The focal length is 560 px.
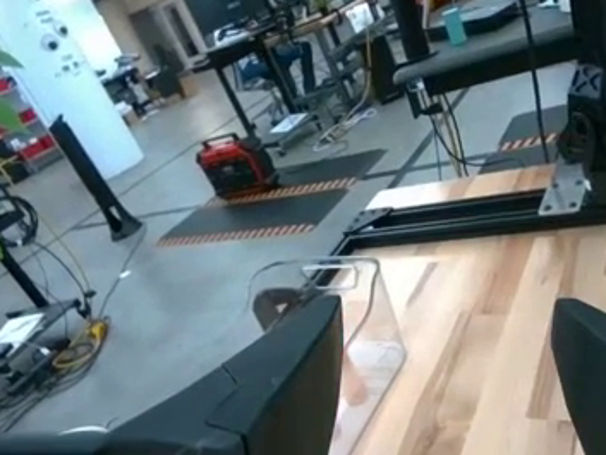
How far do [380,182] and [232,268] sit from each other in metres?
1.00

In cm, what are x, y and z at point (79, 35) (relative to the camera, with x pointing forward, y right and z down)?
(543.8, -199.3, -175.4)

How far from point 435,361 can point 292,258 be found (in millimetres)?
2464

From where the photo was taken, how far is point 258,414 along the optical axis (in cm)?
6.4

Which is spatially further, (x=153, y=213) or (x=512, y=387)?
(x=153, y=213)

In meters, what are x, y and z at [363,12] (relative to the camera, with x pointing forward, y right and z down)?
(4.319, 0.477, -1.682)

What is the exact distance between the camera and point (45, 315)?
11.064 feet

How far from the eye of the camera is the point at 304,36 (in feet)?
15.35

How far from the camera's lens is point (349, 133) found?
4495 millimetres

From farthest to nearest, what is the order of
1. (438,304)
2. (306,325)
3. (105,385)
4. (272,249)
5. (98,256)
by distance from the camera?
(98,256) → (272,249) → (105,385) → (438,304) → (306,325)

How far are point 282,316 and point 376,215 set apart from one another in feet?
0.74

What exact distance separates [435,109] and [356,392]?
697 millimetres

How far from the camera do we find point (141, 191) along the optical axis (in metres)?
5.46

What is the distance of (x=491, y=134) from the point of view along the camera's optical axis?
3.04m

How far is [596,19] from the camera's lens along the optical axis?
484 mm

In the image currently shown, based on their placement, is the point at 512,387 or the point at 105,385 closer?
the point at 512,387

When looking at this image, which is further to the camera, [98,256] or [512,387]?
[98,256]

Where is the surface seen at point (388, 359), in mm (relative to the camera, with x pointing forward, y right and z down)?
(563, 89, 135)

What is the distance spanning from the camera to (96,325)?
3.22m

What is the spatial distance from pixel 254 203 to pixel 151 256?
76.3cm

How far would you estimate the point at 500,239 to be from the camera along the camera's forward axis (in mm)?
657

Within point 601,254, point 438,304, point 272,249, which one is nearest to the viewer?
point 601,254

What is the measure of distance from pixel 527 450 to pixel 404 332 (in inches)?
8.33
